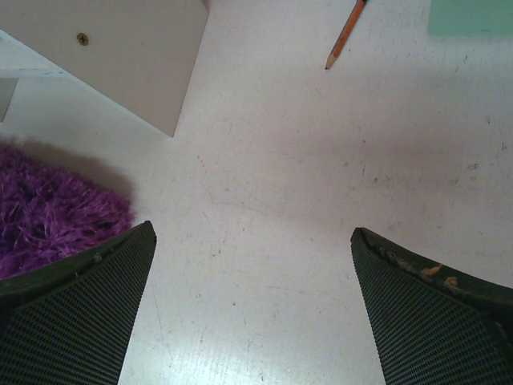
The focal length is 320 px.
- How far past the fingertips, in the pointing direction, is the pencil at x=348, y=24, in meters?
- 0.203 meters
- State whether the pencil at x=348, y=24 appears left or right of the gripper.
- right
